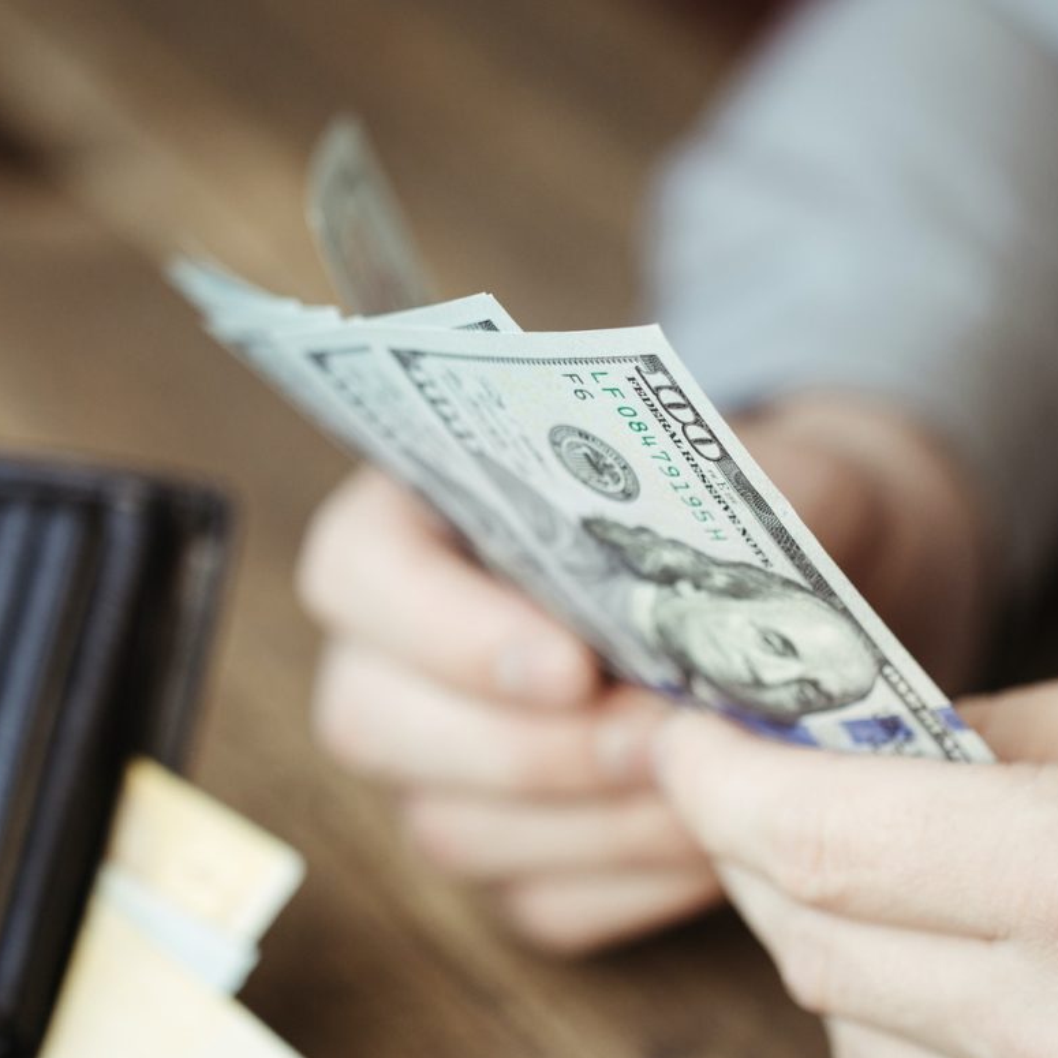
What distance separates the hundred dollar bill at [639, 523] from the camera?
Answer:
39.1 cm
